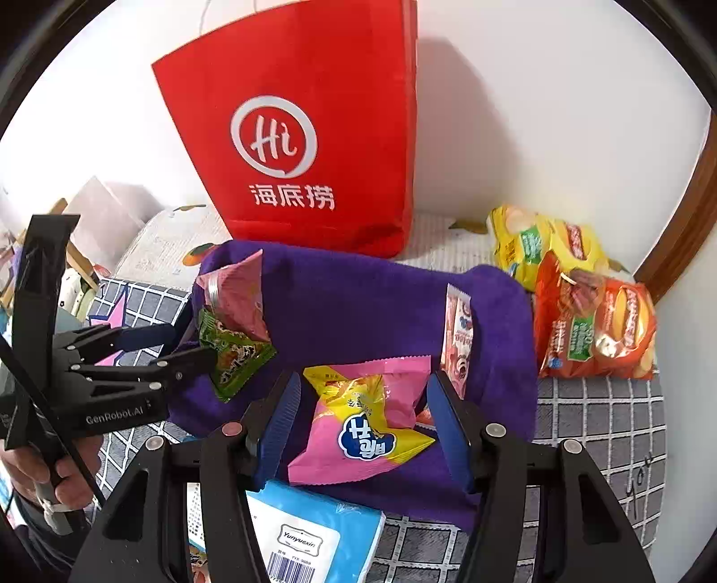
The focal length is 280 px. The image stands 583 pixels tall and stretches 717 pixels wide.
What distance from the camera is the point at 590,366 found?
7.71 inches

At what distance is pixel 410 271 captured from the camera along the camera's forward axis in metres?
0.258

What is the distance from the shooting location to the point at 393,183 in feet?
0.716

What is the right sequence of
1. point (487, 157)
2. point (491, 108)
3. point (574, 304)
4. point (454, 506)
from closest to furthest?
point (454, 506) < point (574, 304) < point (491, 108) < point (487, 157)

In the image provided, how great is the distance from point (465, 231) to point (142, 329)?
37.6 cm

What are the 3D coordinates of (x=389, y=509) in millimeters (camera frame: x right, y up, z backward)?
(17, -139, -150)

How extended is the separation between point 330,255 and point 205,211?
0.300 m

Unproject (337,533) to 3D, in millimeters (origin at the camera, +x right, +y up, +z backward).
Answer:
(-16, -137, -123)

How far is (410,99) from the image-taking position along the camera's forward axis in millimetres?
160

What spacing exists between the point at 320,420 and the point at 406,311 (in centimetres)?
13.8

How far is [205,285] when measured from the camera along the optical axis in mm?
231

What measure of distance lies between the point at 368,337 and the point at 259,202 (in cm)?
18.2

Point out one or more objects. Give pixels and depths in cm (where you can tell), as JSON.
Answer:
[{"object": "barcode label", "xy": [305, 529], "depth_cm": 12.4}, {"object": "grey grid-pattern cloth", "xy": [601, 422]}, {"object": "slim pink wrapper", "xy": [457, 341], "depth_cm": 21.7}, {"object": "pink-and-yellow packet", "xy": [363, 422], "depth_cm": 15.9}]

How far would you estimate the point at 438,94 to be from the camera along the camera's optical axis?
0.231 m

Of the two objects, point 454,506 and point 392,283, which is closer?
point 454,506

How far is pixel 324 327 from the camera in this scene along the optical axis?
26.5cm

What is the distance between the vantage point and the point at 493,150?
0.886 ft

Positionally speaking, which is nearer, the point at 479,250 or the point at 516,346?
the point at 516,346
